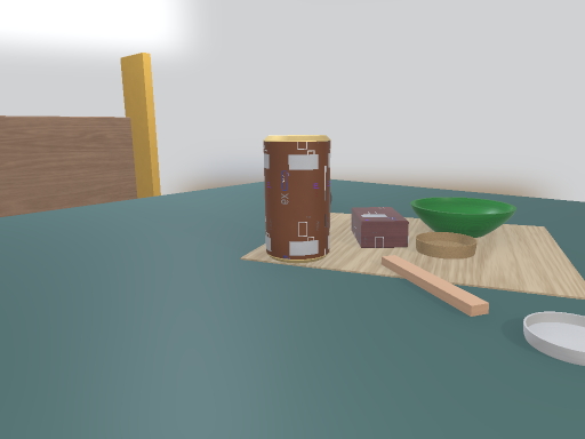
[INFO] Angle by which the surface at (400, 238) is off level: 90 deg
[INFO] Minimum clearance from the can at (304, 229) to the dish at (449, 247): 4 in
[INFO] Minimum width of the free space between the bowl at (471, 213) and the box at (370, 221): 1 in
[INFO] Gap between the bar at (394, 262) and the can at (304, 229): 2 in
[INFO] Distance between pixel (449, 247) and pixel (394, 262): 3 in
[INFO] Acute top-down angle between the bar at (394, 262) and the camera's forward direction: 18 deg
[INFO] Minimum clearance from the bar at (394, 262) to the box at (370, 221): 2 in
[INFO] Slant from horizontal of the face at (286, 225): 90 deg
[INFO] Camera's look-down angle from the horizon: 12 deg
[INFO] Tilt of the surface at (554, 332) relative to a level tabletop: 0 deg
